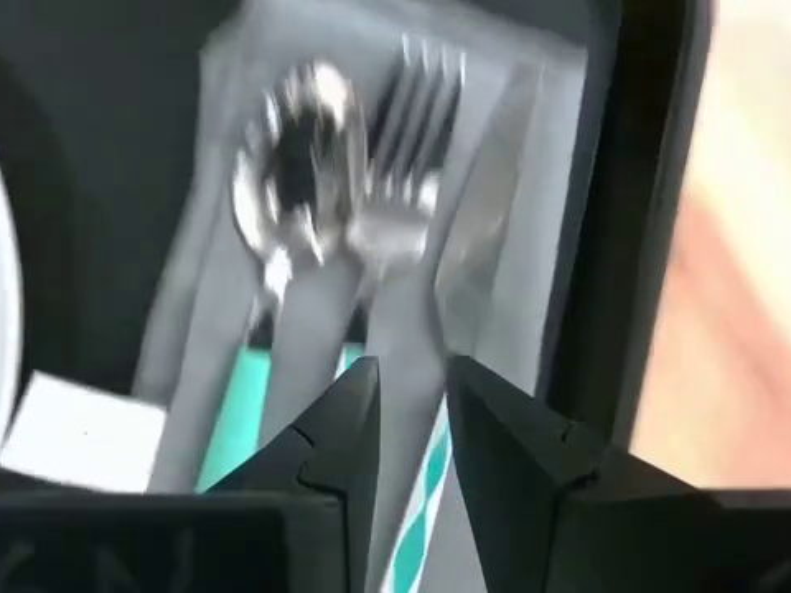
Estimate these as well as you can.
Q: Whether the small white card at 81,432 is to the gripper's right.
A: no
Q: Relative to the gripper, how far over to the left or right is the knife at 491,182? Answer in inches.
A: 1.1 in right
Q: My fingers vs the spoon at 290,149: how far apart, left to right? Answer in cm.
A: 3.7 cm left
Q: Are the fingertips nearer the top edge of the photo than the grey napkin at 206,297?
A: no
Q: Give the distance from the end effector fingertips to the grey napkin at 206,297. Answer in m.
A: 0.082 m
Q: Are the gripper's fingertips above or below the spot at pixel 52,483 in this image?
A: above
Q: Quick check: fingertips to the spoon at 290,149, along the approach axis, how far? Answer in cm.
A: 7.4 cm
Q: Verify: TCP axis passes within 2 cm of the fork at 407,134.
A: no
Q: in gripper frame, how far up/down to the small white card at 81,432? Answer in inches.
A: 1.4 in down
